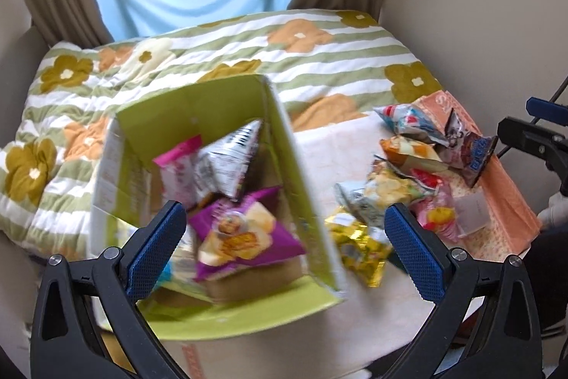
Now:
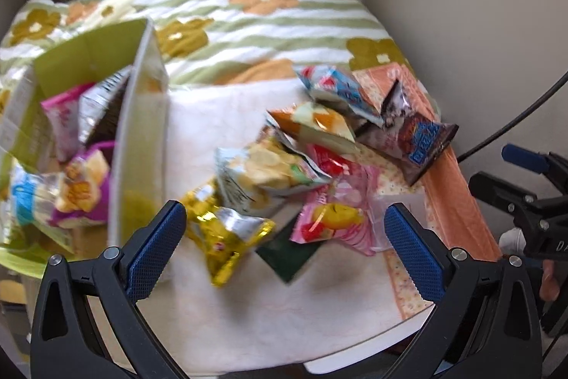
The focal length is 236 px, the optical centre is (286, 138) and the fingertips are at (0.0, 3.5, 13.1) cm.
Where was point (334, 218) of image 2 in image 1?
[440, 217]
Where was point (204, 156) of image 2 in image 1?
[325, 192]
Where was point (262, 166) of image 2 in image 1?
[390, 190]
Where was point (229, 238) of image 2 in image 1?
[378, 248]
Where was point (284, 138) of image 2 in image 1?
[393, 167]
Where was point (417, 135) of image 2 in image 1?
[473, 149]
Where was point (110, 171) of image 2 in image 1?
[278, 219]
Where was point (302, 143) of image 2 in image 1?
[406, 169]
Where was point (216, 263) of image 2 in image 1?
[371, 269]
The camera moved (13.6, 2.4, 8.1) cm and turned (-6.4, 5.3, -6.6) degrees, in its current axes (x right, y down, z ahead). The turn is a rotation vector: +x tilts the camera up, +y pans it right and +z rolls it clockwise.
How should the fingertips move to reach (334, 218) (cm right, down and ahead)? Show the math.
In image 1: (440, 217)
Lens distortion: too large to triangulate
Estimated depth ≈ 23.4 cm
Right of the camera ≈ 5.0 cm
Down from the camera ≈ 8.4 cm
From the fingertips = (right, down, depth) − fingertips = (5.0, 8.4, 23.4) − (0.0, 3.5, 13.1) = (5.0, 4.9, 10.3) cm
Between the fingers? no
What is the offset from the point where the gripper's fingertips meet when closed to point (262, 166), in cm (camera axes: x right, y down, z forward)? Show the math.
In image 1: (390, 190)
Lens distortion: too large to triangulate
Estimated depth ≈ 25.3 cm
Right of the camera = (x − centre x) × depth / focal length = (262 − 286) × 25.3 / 236 = -2.6 cm
Down from the camera = (y − centre y) × depth / focal length = (166 − 138) × 25.3 / 236 = 3.0 cm
From the fingertips = (right, down, depth) − fingertips = (-2.6, 3.0, 25.3) − (0.0, 3.5, 13.1) = (-2.6, -0.5, 12.2) cm
Between the fingers? no
